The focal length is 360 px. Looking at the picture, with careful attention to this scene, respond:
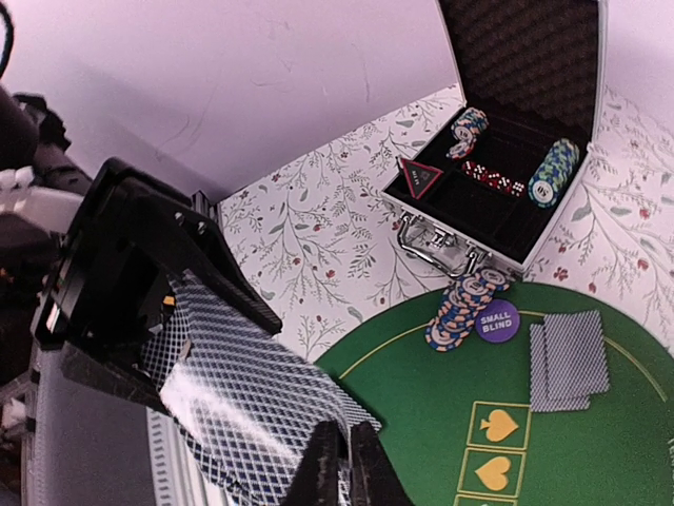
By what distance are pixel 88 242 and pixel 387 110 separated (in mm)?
625

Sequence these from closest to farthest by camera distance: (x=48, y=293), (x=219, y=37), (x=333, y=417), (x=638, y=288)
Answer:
(x=333, y=417) < (x=48, y=293) < (x=638, y=288) < (x=219, y=37)

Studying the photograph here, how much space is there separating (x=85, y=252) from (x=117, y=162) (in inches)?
1.62

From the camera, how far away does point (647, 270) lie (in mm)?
293

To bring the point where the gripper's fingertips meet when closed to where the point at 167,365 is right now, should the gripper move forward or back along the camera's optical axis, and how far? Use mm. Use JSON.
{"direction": "forward", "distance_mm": 44}

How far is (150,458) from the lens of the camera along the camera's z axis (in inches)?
15.02

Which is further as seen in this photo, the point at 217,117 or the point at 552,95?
the point at 217,117

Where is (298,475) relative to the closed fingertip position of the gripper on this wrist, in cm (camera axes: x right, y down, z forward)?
(-1.0, -0.5, -2.8)

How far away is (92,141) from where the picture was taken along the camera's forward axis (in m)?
0.51

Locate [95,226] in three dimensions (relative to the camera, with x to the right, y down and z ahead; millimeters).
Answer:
(-101, -11, 126)

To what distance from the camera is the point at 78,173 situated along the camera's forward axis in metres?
0.17

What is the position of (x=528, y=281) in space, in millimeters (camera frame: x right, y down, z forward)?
(200, 32, 343)

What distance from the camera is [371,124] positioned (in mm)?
584

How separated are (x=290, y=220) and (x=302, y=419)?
0.44 m

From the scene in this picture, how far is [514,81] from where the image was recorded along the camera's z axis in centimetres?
39.1

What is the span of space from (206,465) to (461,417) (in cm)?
26.4

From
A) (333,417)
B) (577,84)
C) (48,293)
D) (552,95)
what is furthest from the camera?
(552,95)

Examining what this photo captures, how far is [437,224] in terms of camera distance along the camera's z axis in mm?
390

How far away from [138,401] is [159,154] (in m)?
0.56

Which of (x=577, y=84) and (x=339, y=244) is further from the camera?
(x=339, y=244)

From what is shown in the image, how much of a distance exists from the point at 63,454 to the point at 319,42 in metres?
0.84

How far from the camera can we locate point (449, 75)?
2.051 ft

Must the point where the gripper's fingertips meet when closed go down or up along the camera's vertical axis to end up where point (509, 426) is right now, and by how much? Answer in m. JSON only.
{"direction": "down", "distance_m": 0.107}

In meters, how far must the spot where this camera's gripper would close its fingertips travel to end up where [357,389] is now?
0.27

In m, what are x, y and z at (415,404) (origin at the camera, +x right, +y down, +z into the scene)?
(0.074, 0.148, 0.321)

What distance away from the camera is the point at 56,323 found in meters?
0.13

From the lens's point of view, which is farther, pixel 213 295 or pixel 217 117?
pixel 217 117
